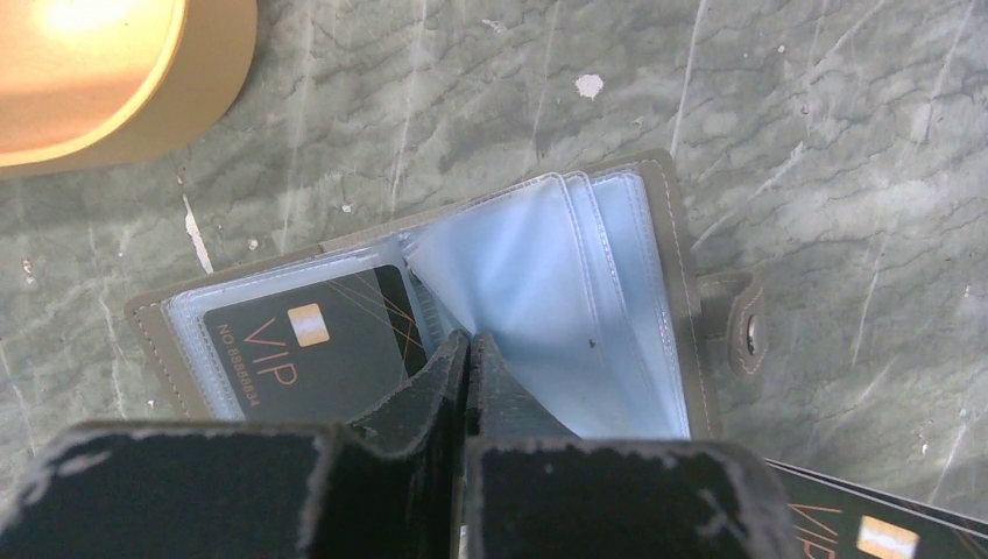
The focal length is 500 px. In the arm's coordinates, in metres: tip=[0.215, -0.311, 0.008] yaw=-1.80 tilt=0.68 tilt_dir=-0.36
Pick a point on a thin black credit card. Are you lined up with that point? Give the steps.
Thin black credit card: at (317, 344)
Going straight down, the gripper lands at: (471, 336)
Error right in the picture ≈ -0.043 m
Error up in the picture ≈ 0.002 m
Picture right, in the arm's axes = (cos(yaw), sin(yaw)) = (cos(-1.80), sin(-1.80)) = (-0.227, -0.974)
Picture up, in the arm's axes = (-sin(yaw), cos(yaw)) = (0.974, -0.227)
Move = error right * picture right + error up * picture up = -0.043 * (-0.227, -0.974) + 0.002 * (0.974, -0.227) = (0.012, 0.041) m
Target = tip + move = (0.215, -0.311) + (0.012, 0.041) = (0.227, -0.270) m
Length of the move = sqrt(0.012^2 + 0.041^2) = 0.043 m
Lined up (within 0.02 m)? 0.043 >= 0.02, so no
